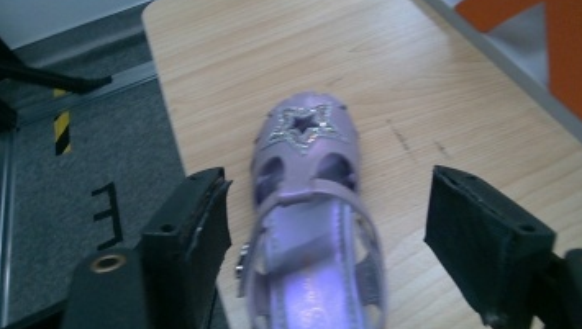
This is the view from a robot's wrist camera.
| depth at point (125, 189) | 102.8 centimetres |
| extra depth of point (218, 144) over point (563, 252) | 7.2 centimetres |
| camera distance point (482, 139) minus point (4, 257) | -71.7 centimetres |
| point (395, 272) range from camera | 20.1 centimetres |
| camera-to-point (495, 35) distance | 27.7 centimetres |
